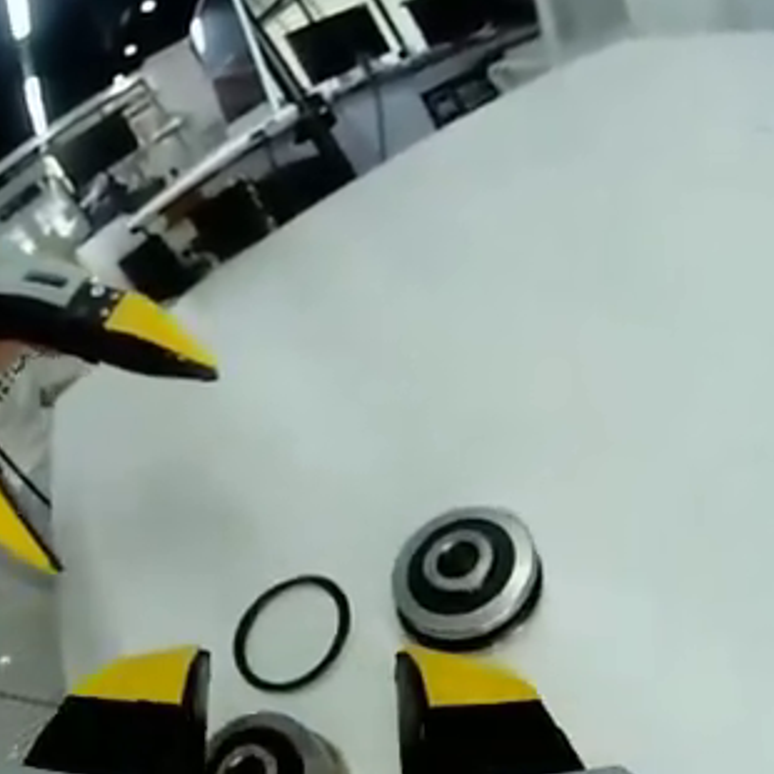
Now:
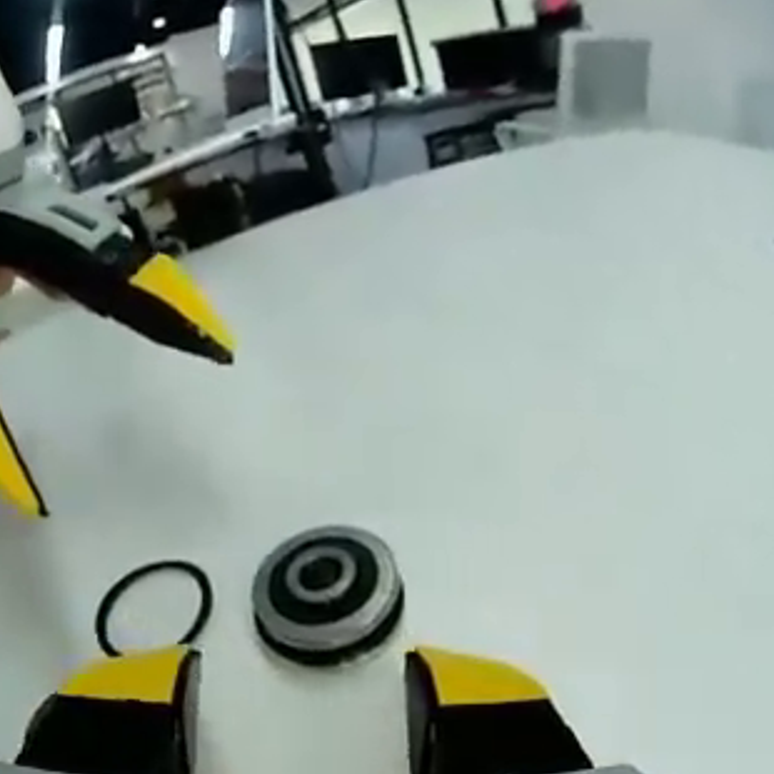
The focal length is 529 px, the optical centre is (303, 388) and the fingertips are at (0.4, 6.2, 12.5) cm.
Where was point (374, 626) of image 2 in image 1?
[520, 603]
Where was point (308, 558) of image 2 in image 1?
[443, 546]
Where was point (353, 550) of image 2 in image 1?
[486, 530]
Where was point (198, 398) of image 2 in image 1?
[249, 415]
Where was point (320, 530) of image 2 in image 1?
[448, 515]
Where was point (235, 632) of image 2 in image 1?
[379, 635]
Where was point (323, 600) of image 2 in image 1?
[465, 587]
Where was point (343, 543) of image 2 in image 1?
[474, 524]
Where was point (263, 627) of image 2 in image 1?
[409, 624]
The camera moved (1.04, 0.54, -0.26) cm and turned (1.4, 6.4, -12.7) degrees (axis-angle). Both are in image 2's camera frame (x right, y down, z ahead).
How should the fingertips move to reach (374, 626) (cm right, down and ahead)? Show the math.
Same point in image 1: (520, 603)
Lens distortion: too large to triangulate
Estimated depth ≈ 12.6 cm
Right of the camera ≈ 1.8 cm
Down from the camera ≈ 6.1 cm
Offset = (right, down, depth) - fingertips = (1.8, 6.1, 12.6) - (0.4, 6.2, 12.5) = (1.4, -0.1, 0.1) cm
Would the fingertips close on that exact spot? yes
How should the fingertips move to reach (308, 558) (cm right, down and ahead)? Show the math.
Same point in image 1: (443, 546)
Lens distortion: too large to triangulate
Estimated depth ≈ 14.6 cm
Right of the camera ≈ 0.1 cm
Down from the camera ≈ 4.9 cm
Offset = (right, down, depth) - fingertips = (0.1, 4.9, 14.6) - (0.4, 6.2, 12.5) = (-0.3, -1.3, 2.1) cm
Would the fingertips close on that exact spot? no
